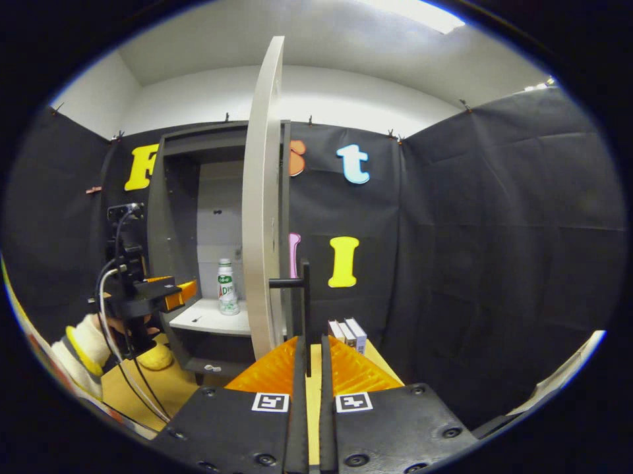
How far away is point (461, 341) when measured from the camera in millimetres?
560

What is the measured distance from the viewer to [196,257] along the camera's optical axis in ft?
2.026

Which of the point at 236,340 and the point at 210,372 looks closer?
the point at 210,372

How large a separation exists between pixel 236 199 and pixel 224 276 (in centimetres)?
27.7

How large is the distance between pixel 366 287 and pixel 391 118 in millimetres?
1047

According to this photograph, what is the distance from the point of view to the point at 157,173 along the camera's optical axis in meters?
0.401

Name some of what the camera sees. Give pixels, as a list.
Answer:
- white-and-yellow cuffed sleeve (81, 342)
- dark bar handle (302, 289)
- yellow wooden counter (382, 365)

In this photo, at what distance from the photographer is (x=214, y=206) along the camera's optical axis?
616mm

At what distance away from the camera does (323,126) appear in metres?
0.845

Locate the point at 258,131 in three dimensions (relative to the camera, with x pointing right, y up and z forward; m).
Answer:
(-0.041, 0.086, 0.128)

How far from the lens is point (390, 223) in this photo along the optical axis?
913 mm

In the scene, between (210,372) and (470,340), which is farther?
(470,340)

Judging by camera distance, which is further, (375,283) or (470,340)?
(375,283)

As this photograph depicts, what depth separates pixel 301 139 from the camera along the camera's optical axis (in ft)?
2.717

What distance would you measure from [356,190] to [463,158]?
48.5 cm

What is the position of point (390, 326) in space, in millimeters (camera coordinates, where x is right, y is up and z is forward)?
(381, -522, 941)

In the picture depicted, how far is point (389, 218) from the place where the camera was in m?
0.912

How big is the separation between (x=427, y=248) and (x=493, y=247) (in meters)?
0.320
